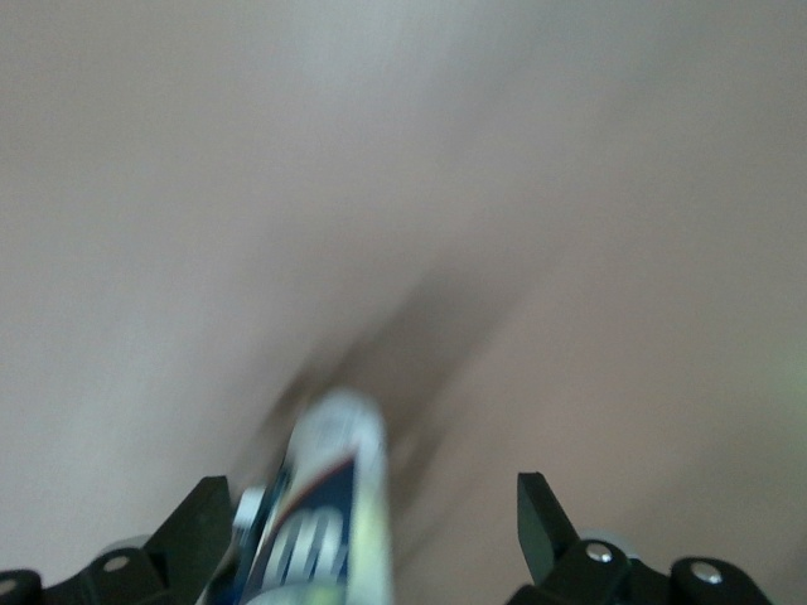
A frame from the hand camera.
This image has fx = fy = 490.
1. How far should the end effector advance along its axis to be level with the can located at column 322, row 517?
4.6 inches
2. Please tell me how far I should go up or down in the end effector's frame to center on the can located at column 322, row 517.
down: 3.2 inches
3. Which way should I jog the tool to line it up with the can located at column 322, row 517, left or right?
left
